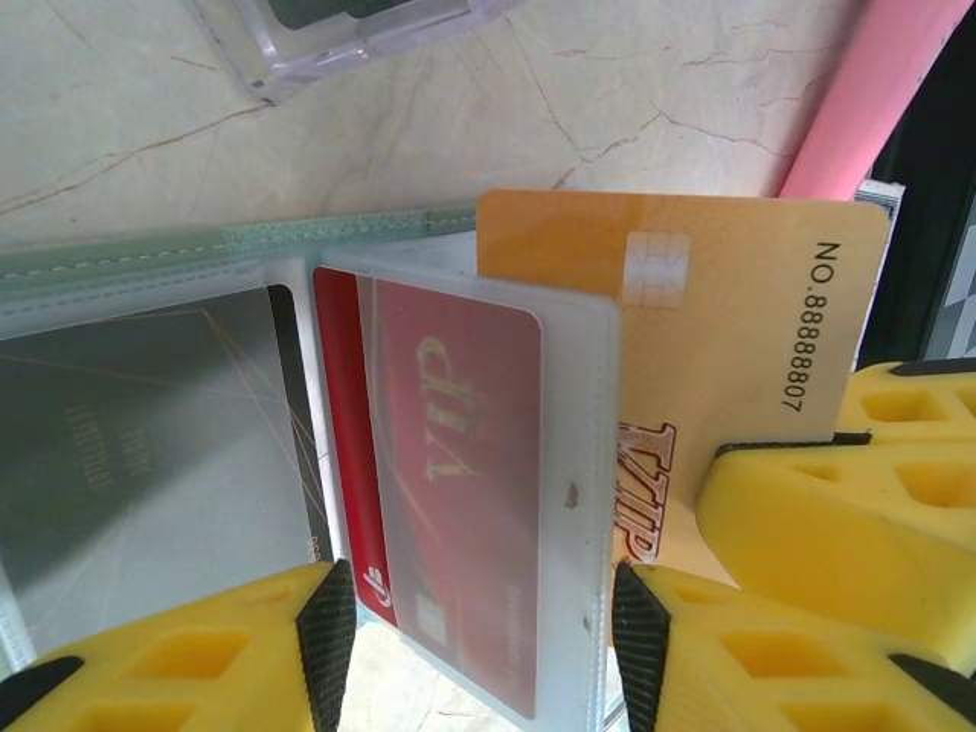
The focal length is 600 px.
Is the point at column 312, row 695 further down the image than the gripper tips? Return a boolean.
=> True.
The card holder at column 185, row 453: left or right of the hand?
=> The answer is left.
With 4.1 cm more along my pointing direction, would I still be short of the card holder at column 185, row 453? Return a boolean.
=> false
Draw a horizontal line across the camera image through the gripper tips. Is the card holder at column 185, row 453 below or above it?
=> In the camera image, the card holder at column 185, row 453 is above the gripper tips.
